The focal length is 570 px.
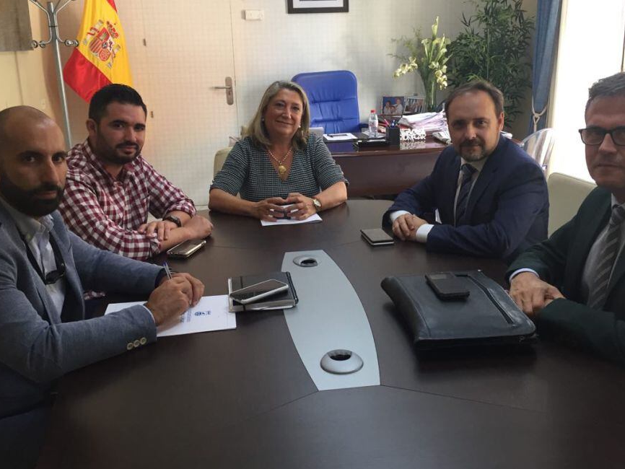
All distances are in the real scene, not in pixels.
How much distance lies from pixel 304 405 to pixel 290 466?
0.16 m

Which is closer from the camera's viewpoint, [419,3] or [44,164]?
[44,164]

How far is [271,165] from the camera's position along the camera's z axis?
2.61 metres

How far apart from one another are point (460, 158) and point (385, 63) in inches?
128

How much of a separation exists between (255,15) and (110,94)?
3158mm

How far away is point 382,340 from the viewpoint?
125cm

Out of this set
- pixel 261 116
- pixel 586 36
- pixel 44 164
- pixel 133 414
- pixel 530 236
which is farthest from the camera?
pixel 586 36

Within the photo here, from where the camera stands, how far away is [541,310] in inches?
50.6

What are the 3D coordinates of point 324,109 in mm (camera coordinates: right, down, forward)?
(99, -1034, 4668)

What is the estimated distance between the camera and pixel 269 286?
1.48 metres

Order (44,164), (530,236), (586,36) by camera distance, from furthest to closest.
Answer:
1. (586,36)
2. (530,236)
3. (44,164)

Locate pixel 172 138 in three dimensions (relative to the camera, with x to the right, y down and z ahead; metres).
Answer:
(-1.25, -0.85, 5.09)

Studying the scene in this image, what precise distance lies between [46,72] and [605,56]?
423cm

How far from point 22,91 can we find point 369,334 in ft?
11.8

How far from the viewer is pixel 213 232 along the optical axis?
6.99ft

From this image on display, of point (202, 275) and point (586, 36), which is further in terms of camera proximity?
point (586, 36)

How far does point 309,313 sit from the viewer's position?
1.40 meters

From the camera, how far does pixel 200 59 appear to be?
493 cm

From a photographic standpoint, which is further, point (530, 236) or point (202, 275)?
point (530, 236)

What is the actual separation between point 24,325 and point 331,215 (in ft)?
4.42

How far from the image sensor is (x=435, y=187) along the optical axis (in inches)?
91.0

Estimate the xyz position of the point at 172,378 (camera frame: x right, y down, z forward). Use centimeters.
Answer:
(-27, 28, 114)

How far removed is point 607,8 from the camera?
394 centimetres
